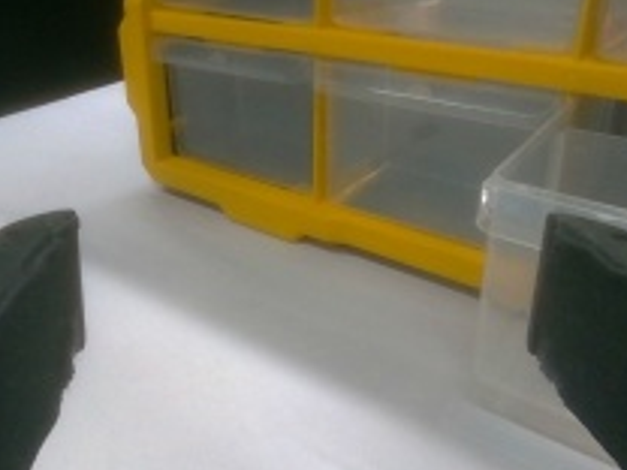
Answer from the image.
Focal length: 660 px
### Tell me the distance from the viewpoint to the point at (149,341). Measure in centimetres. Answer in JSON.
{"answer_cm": 29.4}

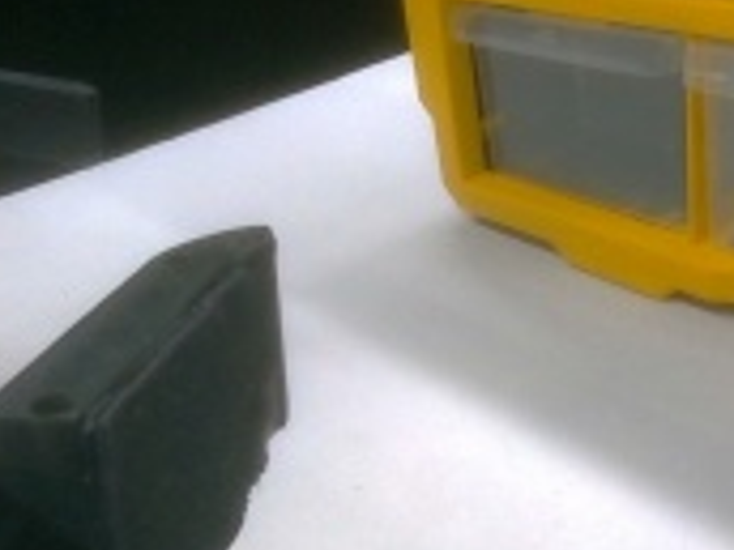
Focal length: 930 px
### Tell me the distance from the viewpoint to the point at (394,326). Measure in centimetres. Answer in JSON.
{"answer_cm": 37.0}

